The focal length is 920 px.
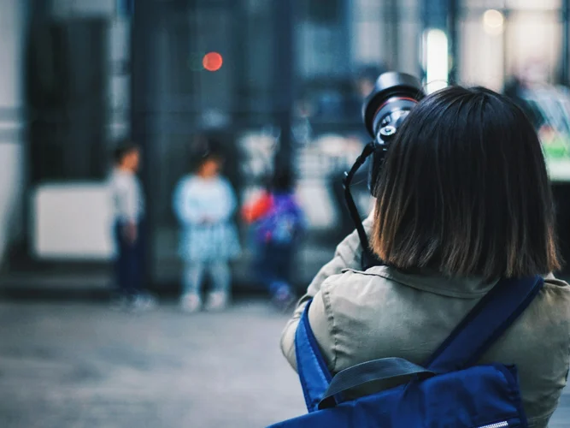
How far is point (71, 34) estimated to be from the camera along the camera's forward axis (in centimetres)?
831

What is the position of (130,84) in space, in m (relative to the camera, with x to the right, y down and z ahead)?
(-1.30, -1.09, 7.81)

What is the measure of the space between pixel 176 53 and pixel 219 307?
218 cm

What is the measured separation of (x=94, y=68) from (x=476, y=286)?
7064 mm

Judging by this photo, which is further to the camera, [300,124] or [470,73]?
[470,73]

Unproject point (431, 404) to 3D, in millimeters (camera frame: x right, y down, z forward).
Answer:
(268, 348, 1677)

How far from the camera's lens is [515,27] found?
9.84 meters

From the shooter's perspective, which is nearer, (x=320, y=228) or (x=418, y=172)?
(x=418, y=172)

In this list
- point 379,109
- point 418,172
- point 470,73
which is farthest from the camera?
point 470,73

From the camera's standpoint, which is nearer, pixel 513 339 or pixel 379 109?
pixel 513 339

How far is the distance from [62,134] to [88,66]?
669mm

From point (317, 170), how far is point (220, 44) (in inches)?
53.4

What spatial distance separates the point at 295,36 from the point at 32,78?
97.8 inches

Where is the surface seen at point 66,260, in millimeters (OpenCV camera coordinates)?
(-2036, 434, 8665)

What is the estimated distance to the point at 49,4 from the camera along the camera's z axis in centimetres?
813

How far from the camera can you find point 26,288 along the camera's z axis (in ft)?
26.1

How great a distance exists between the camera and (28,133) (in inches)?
321

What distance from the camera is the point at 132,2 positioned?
7748 millimetres

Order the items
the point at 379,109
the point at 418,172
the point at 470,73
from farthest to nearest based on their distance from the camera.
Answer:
the point at 470,73 > the point at 379,109 > the point at 418,172

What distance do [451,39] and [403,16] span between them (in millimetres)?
795

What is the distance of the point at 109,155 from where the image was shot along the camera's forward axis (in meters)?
8.46

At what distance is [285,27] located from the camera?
7690 millimetres

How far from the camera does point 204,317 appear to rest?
7398 millimetres
